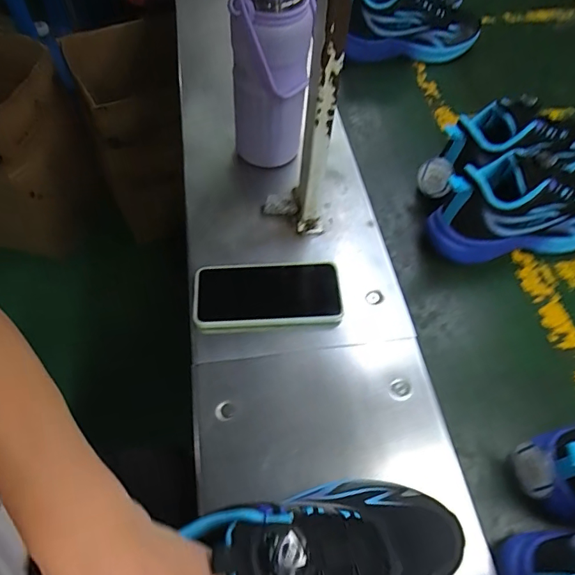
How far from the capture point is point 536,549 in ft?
1.18

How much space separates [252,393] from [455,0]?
852mm

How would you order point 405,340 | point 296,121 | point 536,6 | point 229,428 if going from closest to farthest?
1. point 229,428
2. point 405,340
3. point 296,121
4. point 536,6

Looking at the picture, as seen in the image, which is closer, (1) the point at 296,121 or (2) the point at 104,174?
(1) the point at 296,121

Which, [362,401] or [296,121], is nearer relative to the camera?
[362,401]

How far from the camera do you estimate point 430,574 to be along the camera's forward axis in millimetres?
323

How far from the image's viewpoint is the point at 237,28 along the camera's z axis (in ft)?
1.61

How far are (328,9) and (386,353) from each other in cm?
32.4

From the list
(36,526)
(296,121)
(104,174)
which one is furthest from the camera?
(104,174)

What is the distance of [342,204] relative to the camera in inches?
23.61

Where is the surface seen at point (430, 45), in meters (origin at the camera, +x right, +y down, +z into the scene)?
(0.248, -0.422, 0.807)

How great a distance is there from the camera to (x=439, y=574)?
32.7cm

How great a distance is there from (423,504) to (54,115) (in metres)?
1.08

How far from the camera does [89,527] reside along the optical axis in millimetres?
216

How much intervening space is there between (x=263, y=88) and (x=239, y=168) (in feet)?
0.44

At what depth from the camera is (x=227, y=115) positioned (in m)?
0.63

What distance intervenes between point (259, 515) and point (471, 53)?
2.936ft

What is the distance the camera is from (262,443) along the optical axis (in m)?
0.42

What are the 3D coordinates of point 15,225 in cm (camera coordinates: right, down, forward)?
(-77.3, -17.6, 124.7)

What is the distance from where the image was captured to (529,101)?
1.867ft

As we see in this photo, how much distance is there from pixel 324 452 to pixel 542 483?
18.7 centimetres

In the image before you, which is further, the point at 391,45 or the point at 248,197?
the point at 391,45

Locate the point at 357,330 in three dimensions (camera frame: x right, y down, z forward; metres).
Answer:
(0.076, 0.048, 0.497)
